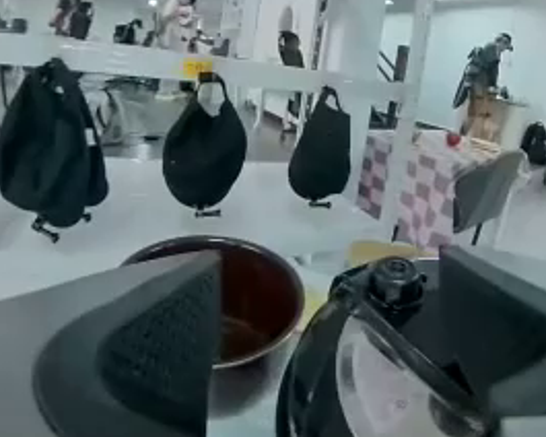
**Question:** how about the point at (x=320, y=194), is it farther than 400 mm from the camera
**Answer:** Yes

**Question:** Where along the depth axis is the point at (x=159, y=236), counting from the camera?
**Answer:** Maybe 724 mm.

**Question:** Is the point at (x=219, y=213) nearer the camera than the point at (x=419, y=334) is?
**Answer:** No

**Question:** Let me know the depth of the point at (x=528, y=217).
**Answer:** 2404 mm.

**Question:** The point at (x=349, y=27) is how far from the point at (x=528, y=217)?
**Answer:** It's about 2613 mm.

